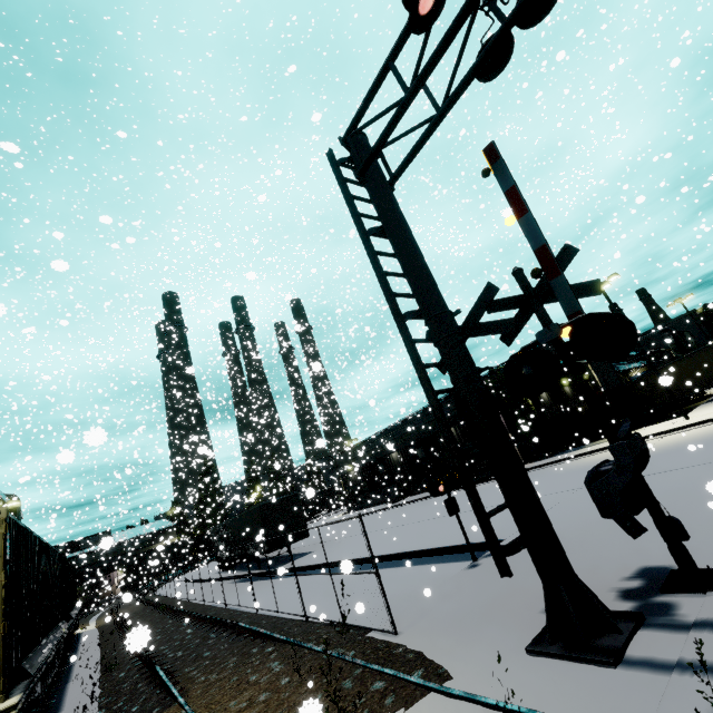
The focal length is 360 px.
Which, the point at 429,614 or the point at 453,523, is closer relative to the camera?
the point at 429,614

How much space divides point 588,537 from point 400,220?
25.7 feet

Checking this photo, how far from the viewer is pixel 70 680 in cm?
1148

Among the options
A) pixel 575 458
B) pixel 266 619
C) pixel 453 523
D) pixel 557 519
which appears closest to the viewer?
pixel 557 519

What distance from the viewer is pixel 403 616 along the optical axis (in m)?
7.07

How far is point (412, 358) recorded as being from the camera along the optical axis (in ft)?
19.3

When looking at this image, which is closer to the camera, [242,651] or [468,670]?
[468,670]

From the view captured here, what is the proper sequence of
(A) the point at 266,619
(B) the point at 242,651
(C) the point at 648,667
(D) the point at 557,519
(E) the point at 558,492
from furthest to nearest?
1. (E) the point at 558,492
2. (A) the point at 266,619
3. (D) the point at 557,519
4. (B) the point at 242,651
5. (C) the point at 648,667

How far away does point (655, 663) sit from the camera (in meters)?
3.60

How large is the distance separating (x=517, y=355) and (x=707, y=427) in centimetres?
1986

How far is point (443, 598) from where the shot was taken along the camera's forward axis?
23.8ft

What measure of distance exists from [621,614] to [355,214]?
7247 millimetres

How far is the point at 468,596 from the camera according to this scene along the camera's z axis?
22.7 feet

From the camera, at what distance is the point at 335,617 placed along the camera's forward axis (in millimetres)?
8969

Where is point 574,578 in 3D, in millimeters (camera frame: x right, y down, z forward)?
(2728, 2784, 4465)

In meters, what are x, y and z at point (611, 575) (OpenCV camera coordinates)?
(4.09, 3.52, 5.73)

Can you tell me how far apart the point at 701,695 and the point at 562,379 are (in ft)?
122

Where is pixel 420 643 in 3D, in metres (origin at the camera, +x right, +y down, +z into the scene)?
(1.03, 4.62, 5.74)

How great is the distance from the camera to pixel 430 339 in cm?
627

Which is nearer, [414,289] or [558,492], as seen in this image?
[414,289]

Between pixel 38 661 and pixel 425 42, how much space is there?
510 inches

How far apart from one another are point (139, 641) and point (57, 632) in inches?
498

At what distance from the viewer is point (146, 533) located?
63.8 meters
